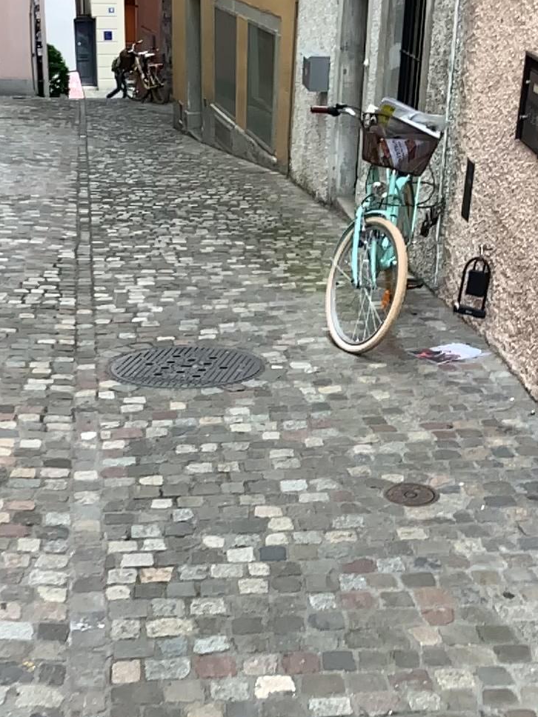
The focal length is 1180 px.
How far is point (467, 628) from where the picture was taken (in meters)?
3.08

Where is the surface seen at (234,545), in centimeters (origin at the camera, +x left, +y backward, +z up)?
(11, -354, -56)

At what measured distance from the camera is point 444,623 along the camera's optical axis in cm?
311

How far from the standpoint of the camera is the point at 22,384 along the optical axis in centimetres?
486

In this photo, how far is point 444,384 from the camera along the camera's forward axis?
4.91 meters

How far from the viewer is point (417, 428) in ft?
14.6

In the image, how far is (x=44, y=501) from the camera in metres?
3.81

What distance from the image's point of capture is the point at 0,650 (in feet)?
9.56

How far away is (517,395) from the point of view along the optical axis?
477 centimetres

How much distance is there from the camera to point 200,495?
3.89 m
